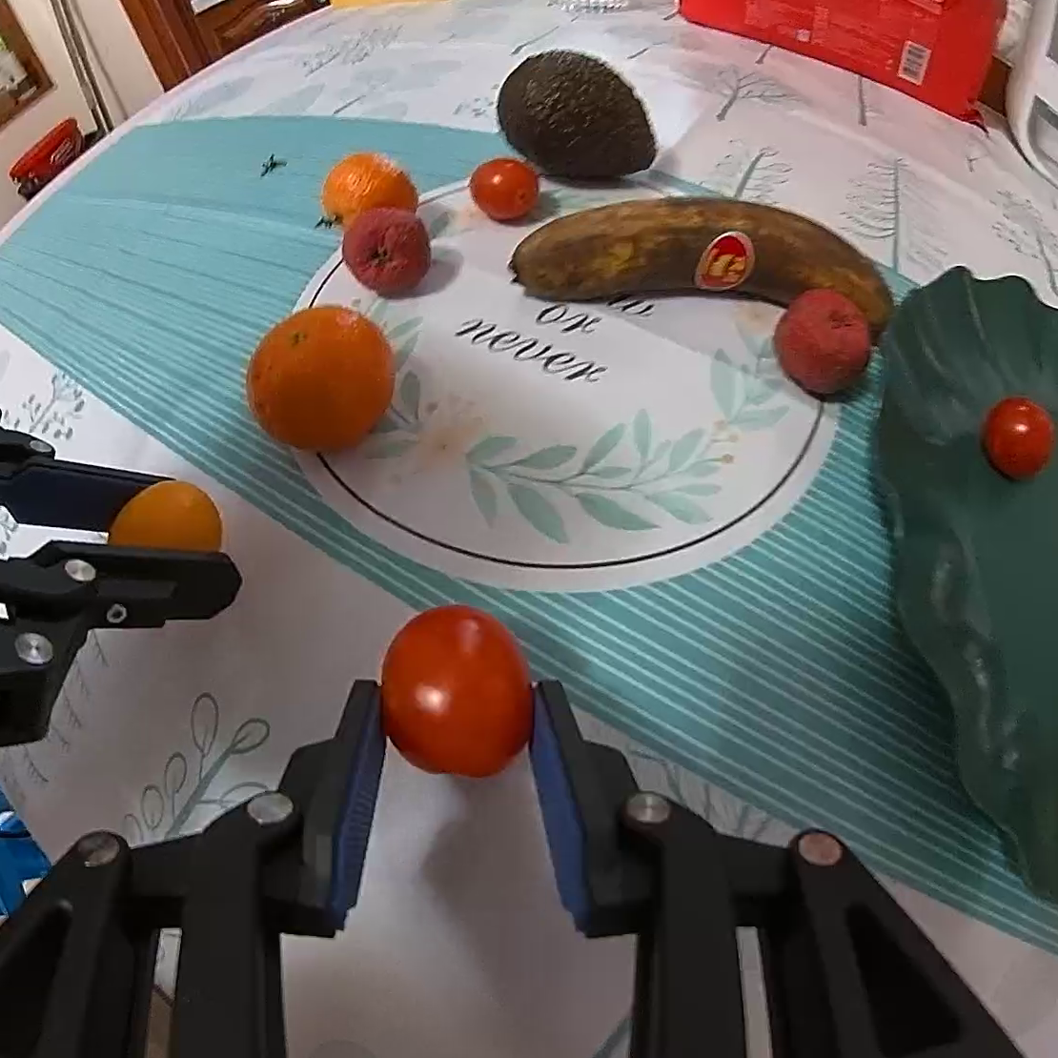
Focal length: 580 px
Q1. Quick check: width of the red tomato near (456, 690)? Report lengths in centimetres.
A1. roughly 3.0 centimetres

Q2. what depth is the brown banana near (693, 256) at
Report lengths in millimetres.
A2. roughly 167 millimetres

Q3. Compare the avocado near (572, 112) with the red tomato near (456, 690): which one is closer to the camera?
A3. the red tomato

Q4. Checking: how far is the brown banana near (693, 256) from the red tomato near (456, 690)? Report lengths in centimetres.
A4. roughly 15.9 centimetres

